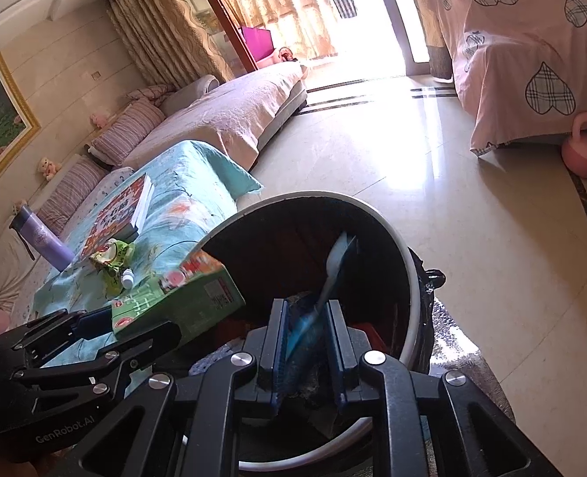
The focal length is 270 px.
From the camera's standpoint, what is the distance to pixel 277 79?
150.2 cm

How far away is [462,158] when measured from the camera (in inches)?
34.47

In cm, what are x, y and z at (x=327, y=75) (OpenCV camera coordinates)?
(32.3, -160.6, 230.0)

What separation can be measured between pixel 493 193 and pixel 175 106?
8.216 feet

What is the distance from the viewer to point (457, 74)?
2.716 ft

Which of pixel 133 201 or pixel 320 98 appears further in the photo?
pixel 320 98

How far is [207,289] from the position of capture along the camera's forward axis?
15.0 centimetres

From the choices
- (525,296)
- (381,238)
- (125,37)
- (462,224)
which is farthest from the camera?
(125,37)

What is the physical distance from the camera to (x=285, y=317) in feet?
0.344

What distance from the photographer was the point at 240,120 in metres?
1.255

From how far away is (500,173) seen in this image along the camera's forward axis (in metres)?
0.737

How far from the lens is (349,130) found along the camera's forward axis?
4.503ft

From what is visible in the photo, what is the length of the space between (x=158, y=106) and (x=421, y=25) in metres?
2.358

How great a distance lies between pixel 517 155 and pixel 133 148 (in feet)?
8.347

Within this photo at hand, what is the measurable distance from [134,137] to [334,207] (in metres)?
2.335

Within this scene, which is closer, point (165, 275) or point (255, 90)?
point (165, 275)

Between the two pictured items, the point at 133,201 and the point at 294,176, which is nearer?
the point at 133,201

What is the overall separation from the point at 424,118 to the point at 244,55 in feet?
5.662

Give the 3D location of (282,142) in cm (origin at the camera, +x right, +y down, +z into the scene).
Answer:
(-6.8, -58.3, 156.7)

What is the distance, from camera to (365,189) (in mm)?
1002

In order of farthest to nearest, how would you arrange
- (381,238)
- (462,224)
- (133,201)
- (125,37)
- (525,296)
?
(125,37) > (462,224) > (525,296) > (133,201) > (381,238)

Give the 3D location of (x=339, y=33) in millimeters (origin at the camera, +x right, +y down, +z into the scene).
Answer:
(538, -2477, 2544)

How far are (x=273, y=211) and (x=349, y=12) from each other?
11.007ft
